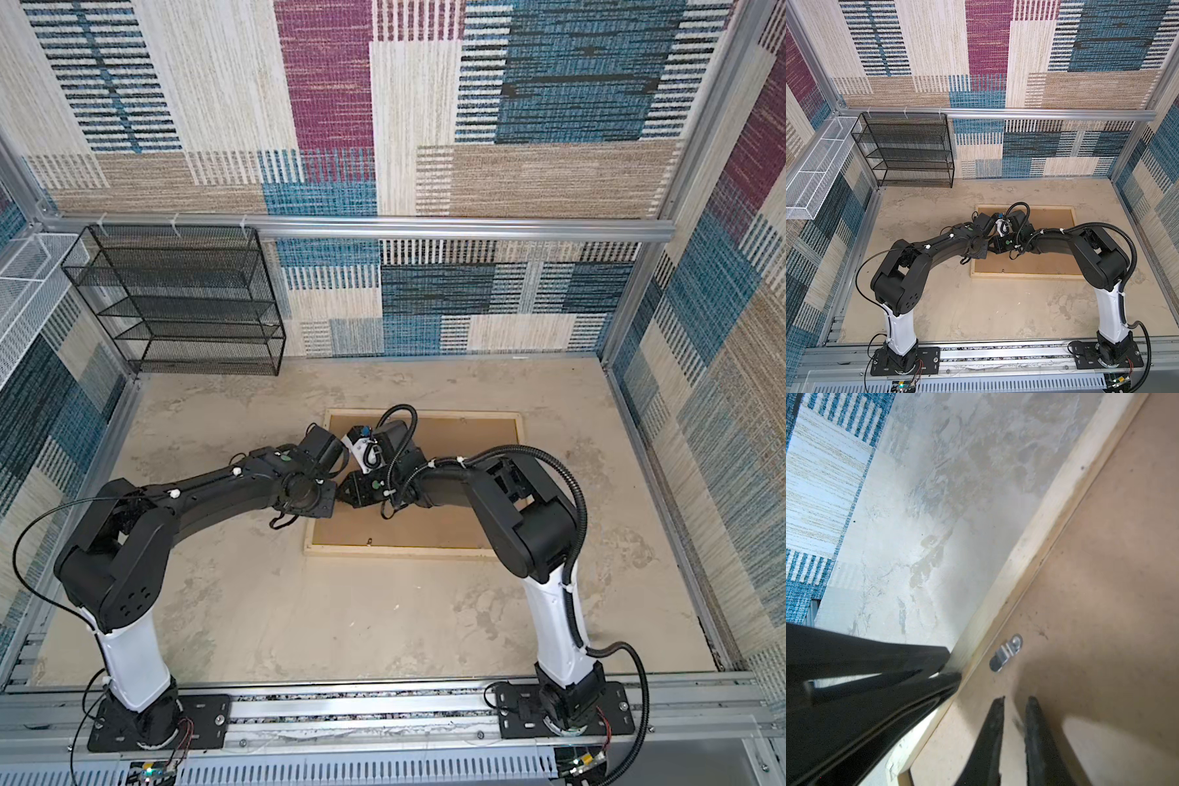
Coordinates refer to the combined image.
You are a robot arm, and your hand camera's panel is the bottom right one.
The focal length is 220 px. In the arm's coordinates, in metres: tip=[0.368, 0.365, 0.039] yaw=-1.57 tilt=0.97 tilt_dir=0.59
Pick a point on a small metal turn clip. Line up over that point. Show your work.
Small metal turn clip: at (1007, 653)
Spot straight below the gripper: (1037, 705)
Offset right in the picture ≈ -0.019 m
Offset up in the picture ≈ 0.023 m
Picture right, in the arm's axes = (cos(yaw), sin(yaw)) = (cos(-1.57), sin(-1.57)) = (0.001, -1.000)
Picture up, in the arm's axes = (-sin(yaw), cos(yaw)) = (1.000, 0.001)
Move = offset right × picture right + offset up × picture up = -0.019 × (0.001, -1.000) + 0.023 × (1.000, 0.001) = (0.023, 0.019) m
Goal = tip + move = (0.368, 0.365) + (0.023, 0.019) = (0.391, 0.384) m
Length of the move = √(0.023² + 0.019²) = 0.030 m
Lined up before the move (within 0.02 m)? 0.030 ≥ 0.02, so no
